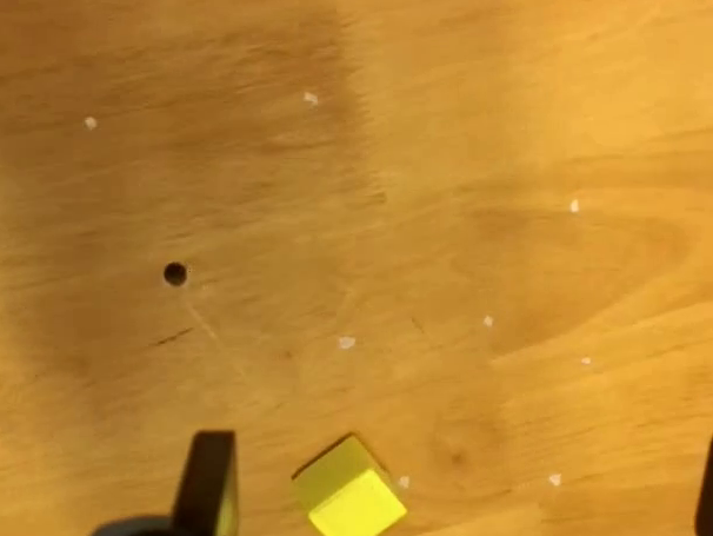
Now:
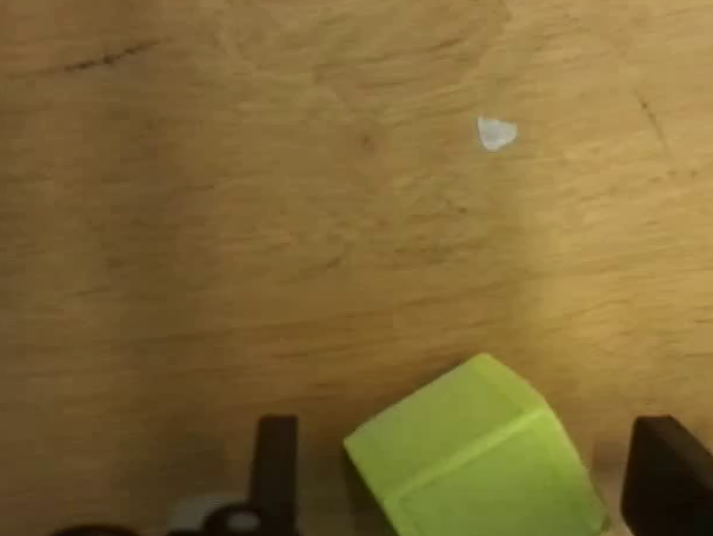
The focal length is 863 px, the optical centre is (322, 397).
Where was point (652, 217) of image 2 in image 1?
[424, 366]
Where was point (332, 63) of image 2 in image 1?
[269, 324]
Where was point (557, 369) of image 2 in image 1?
[388, 437]
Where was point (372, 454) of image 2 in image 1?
[305, 490]
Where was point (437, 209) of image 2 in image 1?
[324, 377]
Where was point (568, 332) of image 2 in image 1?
[392, 420]
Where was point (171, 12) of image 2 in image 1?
[196, 315]
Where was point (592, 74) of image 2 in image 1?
[387, 310]
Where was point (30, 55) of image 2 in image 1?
[138, 341]
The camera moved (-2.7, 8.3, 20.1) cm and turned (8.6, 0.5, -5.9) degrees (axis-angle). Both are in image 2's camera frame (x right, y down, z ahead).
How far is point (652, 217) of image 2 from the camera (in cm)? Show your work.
In image 1: (424, 366)
Lens distortion: small
Without the rotation = (424, 366) rotated by (-8.6, -0.5, 5.9) degrees = (413, 506)
Parallax in y = 506 - 217 = 289 px
Pixels from centre = 506 - 397 = 109 px
Depth = (focal length * move down - pixels from centre * move ahead) / parallax = (863 * 8.3 - 109 * 20.1) / 289 = (7162.9 - 2190.9) / 289 = 4972 / 289 = 17.2 cm
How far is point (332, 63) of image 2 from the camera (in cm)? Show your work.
In image 1: (269, 324)
Lens distortion: small
Without the rotation = (269, 324) rotated by (-8.6, -0.5, 5.9) degrees = (263, 448)
Parallax in y = 448 - 63 = 385 px
Pixels from centre = 448 - 397 = 51 px
Depth = (focal length * move down - pixels from centre * move ahead) / parallax = (863 * 8.3 - 51 * 20.1) / 385 = (7162.9 - 1025.1) / 385 = 6137.8 / 385 = 15.9 cm
